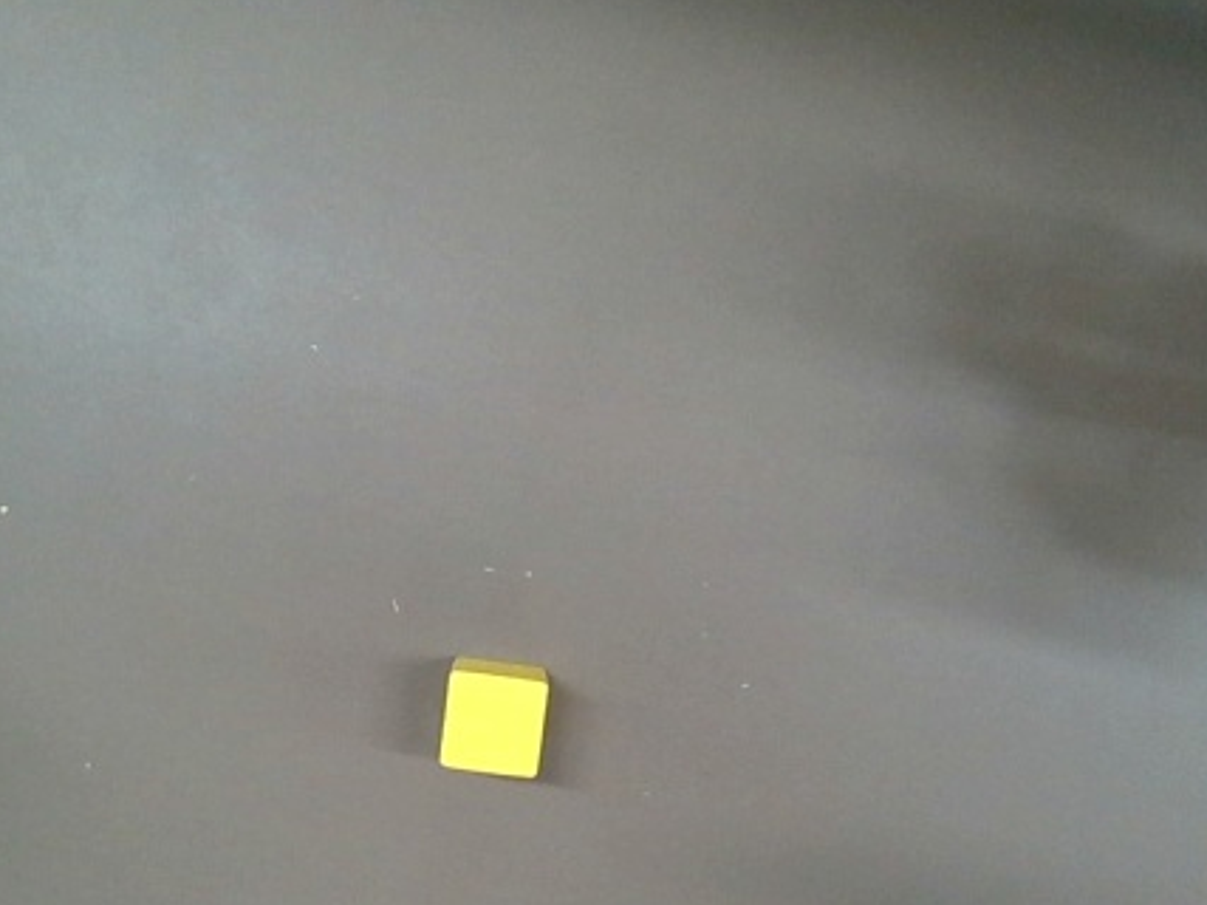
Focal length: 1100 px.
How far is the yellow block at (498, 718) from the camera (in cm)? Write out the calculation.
Physical size ≈ 4.7 cm
Edges: (448, 712), (543, 724)
Size in the image = √((543 - 448)² + (724 - 712)²) = 96 px
Distance = focal length · physical size / size in the image = 1100 · 4.7 / 96 = 53.9 cm
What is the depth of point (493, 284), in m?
0.58
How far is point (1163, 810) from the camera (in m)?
0.59
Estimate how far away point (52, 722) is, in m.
0.60
